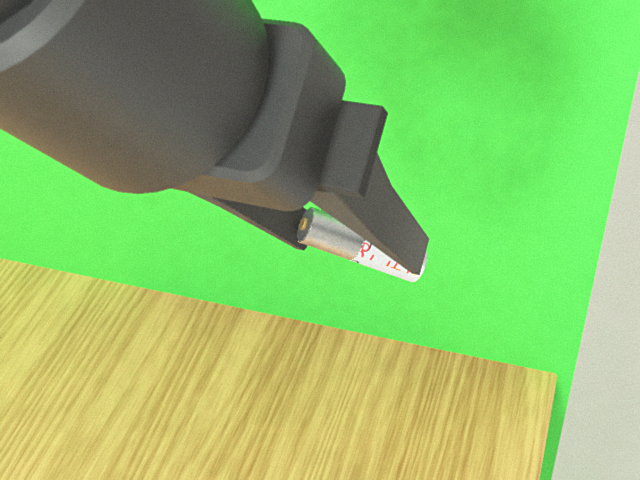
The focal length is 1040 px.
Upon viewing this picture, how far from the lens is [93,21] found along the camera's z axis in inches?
7.33

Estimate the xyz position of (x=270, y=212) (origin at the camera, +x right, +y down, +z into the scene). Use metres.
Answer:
(-0.018, -0.010, 0.372)

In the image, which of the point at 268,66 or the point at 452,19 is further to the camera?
the point at 452,19

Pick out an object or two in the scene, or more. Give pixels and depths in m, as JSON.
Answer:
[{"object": "battery", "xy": [347, 244], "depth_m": 0.388}]

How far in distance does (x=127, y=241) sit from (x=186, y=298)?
0.059 m

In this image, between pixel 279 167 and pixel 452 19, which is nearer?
pixel 279 167

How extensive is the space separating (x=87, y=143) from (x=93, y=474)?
1.471 feet

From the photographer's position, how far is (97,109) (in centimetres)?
20.4

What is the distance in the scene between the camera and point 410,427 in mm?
648

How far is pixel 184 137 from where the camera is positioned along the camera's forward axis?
22.7 centimetres

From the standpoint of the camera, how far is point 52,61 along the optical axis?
18.7 centimetres

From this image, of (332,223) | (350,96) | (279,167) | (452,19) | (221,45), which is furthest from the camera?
(350,96)

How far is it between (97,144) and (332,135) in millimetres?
71

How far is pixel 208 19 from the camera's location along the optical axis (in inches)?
8.49

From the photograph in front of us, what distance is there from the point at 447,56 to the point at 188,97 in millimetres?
355

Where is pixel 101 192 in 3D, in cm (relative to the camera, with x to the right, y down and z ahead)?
(-14.7, -3.2, 69.8)

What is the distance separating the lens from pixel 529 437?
2.101 ft

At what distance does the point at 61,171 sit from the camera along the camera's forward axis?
2.285 ft
